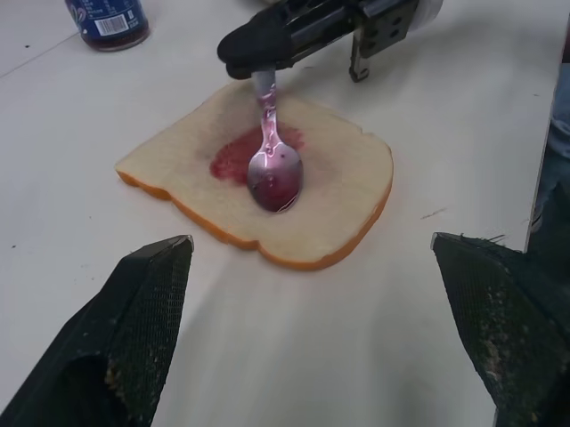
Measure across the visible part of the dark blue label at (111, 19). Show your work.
Actual size ~ 5.5 cm
Opposite edges: (74, 19), (145, 19)
Size in pixels = 145 - 74 = 71 px
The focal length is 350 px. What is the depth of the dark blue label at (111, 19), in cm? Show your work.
Depth = focal length * actual size / size in pixels = 350 * 5.5 / 71 = 27.1 cm
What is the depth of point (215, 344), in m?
0.141
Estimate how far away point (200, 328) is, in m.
0.146
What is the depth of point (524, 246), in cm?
16.0
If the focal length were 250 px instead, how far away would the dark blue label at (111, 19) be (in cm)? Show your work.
Depth = focal length * actual size / size in pixels = 250 * 5.5 / 71 = 19.4 cm
